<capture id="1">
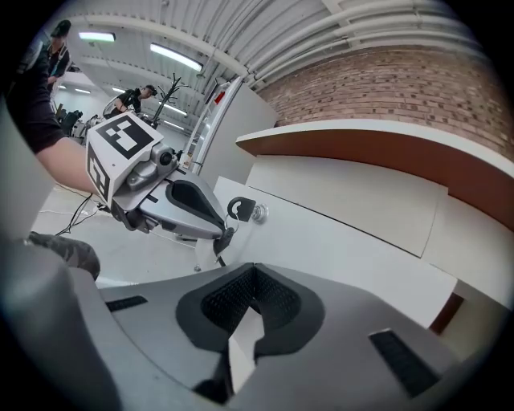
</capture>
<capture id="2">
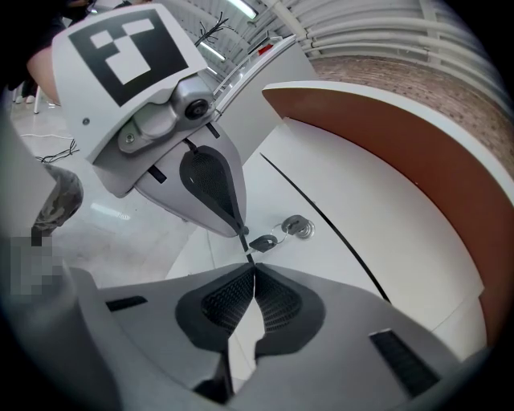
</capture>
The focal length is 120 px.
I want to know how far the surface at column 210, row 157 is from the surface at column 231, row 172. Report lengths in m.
Around 0.027 m
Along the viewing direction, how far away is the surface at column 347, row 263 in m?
Around 0.093 m
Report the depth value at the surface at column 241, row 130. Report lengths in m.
Around 0.885 m
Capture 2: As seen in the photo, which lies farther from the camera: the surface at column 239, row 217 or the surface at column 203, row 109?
The surface at column 239, row 217
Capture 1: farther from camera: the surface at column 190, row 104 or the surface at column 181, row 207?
The surface at column 190, row 104
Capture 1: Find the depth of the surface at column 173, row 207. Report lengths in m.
Around 0.122 m
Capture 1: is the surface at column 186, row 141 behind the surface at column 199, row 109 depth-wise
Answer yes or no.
Yes
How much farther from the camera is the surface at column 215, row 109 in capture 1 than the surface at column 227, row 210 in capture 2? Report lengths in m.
0.851 m
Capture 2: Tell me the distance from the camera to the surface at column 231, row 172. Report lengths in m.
Around 0.129 m
